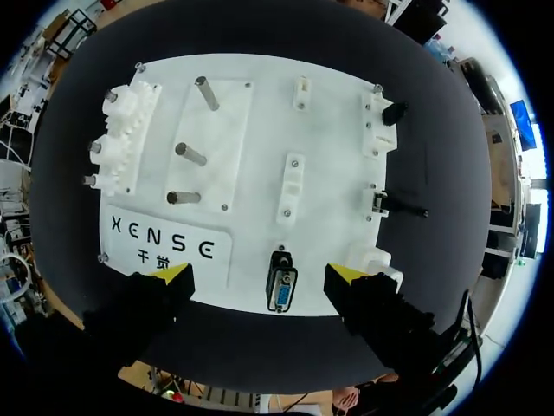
### Point to a narrow white slotted block.
<293, 185>

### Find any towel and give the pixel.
can't see any towel

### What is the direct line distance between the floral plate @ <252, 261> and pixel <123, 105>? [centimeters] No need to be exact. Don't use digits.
not in view

